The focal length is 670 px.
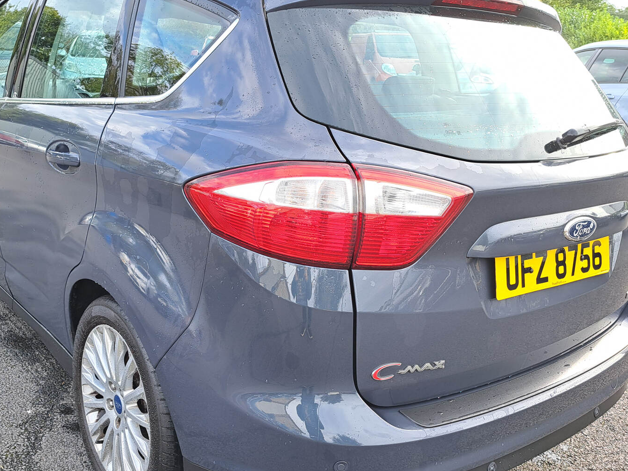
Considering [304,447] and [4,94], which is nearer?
[304,447]

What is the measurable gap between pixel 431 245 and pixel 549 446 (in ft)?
2.65

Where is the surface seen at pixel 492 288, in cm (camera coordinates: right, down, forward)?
(45, 13, 174)

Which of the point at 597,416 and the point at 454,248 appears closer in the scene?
the point at 454,248

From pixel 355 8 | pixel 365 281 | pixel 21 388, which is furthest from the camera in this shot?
pixel 21 388

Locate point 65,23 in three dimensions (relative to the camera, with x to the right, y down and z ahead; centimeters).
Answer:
(-99, -84, 265)

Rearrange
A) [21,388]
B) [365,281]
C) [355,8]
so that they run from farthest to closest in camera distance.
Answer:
[21,388] → [355,8] → [365,281]

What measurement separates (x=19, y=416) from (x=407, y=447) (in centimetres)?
180

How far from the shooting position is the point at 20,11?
10.1 ft

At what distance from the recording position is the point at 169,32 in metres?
2.08

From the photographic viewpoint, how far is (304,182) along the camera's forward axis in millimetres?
1552

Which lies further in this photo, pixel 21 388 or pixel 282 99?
pixel 21 388

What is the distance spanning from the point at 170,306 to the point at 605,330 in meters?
1.40

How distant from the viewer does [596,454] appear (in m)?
2.74

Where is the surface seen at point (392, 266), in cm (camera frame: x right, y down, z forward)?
(18, 7, 158)

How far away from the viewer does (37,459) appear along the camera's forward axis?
241 cm

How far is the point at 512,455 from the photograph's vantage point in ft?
6.12

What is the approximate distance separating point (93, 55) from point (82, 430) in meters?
1.37

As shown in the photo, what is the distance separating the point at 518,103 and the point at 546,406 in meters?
0.86

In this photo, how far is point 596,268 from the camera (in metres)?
2.06

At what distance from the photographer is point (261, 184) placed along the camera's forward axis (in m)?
1.58

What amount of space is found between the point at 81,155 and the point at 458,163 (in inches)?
48.4

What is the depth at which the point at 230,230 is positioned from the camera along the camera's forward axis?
1.61 metres
